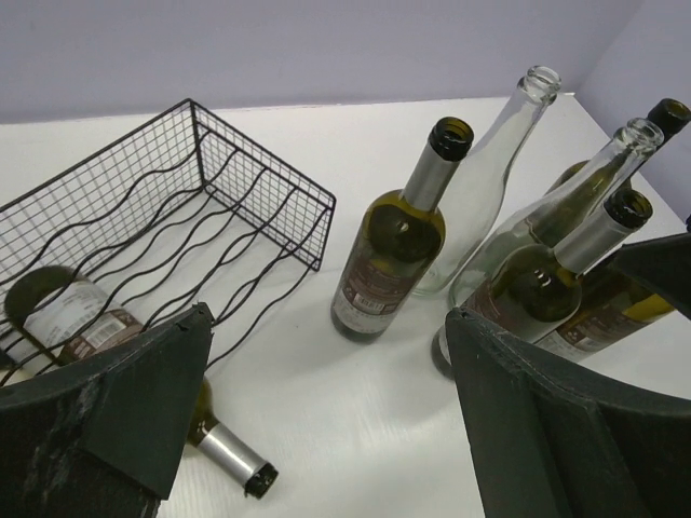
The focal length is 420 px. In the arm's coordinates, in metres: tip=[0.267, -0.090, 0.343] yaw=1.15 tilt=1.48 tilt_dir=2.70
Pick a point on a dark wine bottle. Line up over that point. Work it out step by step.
Dark wine bottle: pixel (49, 323)
Spot straight below the gripper: (272, 469)
Gap right in the image ≈ -0.208 m
Gap up in the image ≈ 0.095 m
Image right, in the arm's axes = (cos(yaw), sin(yaw)) = (cos(1.15), sin(1.15)) = (0.408, 0.913)
Image up, in the arm's axes = (-sin(yaw), cos(yaw)) = (-0.913, 0.408)
Move = gap right × image right + gap up × image up = -0.208 × (0.408, 0.913) + 0.095 × (-0.913, 0.408) = (-0.172, -0.151) m
Goal = tip + move = (0.267, -0.090) + (-0.172, -0.151) = (0.095, -0.241) m
Distance to move = √((-0.172)² + (-0.151)²) = 0.229 m
Lined up before moving (within 0.02 m)? 0.229 ≥ 0.02, so no
